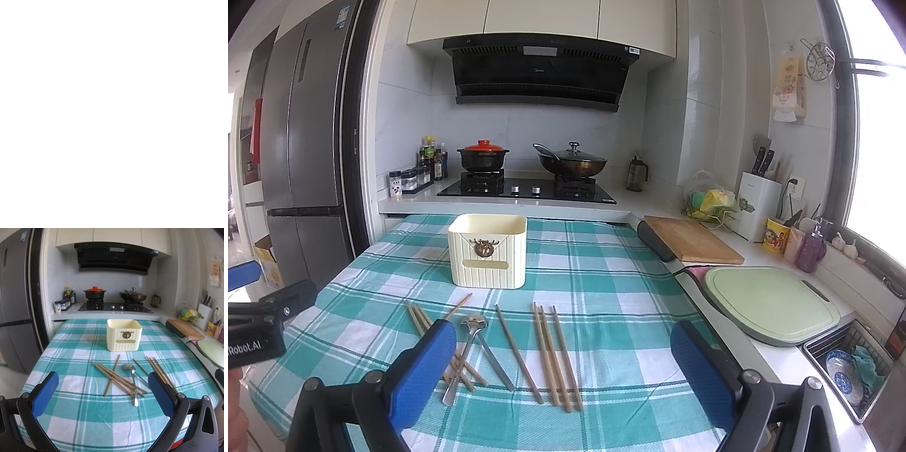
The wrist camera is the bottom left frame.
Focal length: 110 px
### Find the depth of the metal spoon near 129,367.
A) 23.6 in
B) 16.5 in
B

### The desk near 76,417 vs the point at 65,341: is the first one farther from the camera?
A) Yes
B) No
B

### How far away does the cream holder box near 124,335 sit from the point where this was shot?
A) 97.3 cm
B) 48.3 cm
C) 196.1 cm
B

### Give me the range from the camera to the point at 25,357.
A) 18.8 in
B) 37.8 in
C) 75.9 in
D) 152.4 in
B

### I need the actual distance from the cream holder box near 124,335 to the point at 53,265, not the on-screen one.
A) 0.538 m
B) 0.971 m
B

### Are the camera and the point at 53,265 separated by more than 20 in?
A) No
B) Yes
B

